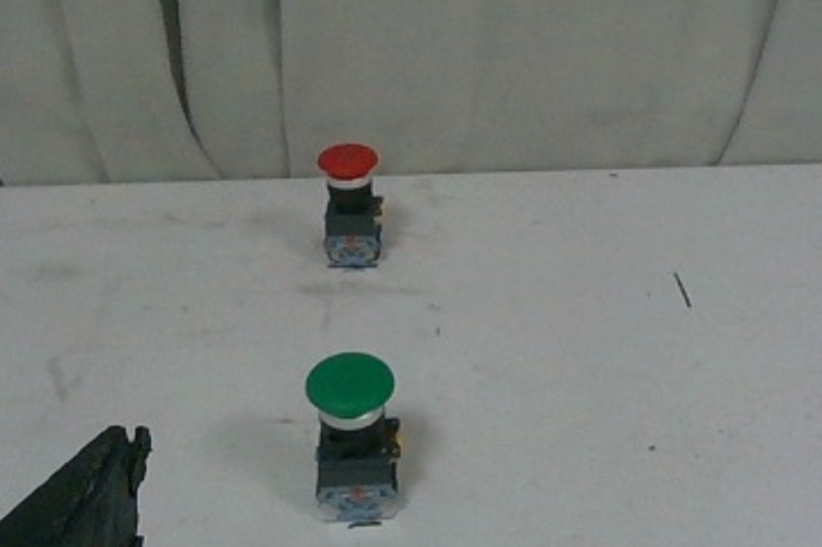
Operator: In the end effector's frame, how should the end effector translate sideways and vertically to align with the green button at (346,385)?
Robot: Left 3.2 cm; down 18.4 cm
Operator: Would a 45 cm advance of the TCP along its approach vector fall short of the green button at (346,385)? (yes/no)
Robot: No
